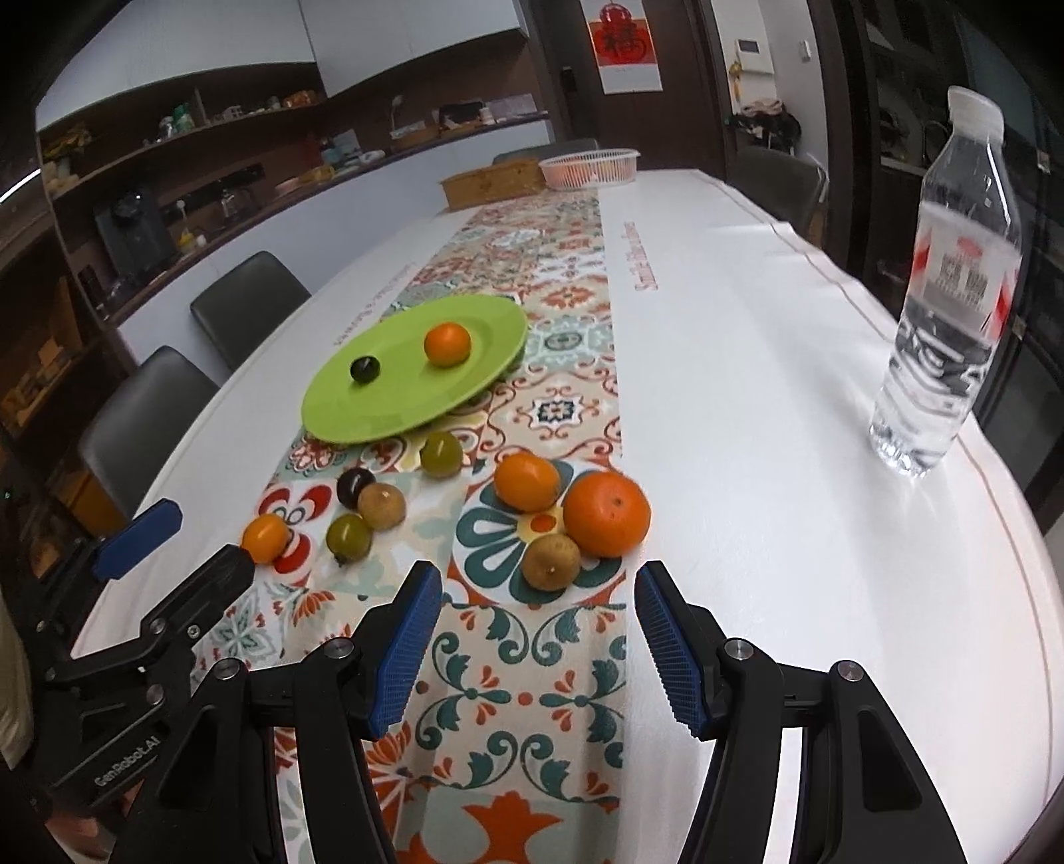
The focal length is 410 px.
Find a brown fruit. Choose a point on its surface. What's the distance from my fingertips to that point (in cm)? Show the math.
Where the fingertips would meet: pixel (541, 570), depth ≈ 12.9 cm
Brown fruit: pixel (550, 562), depth ≈ 17.2 cm
Forward = object depth − fingertip depth = 17.2 − 12.9 = 4.3 cm
Right of the fingertips ≈ 0.4 cm
Down from the fingertips ≈ 0.8 cm
Distance = √(forward² + right² + down²) = √(4.3² + 0.4² + 0.8²) = 4.4 cm
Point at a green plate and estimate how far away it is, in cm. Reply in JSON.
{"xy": [399, 398], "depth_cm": 32.3}
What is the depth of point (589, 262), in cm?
45.7
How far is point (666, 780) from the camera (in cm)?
11.7
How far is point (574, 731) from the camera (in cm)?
14.0
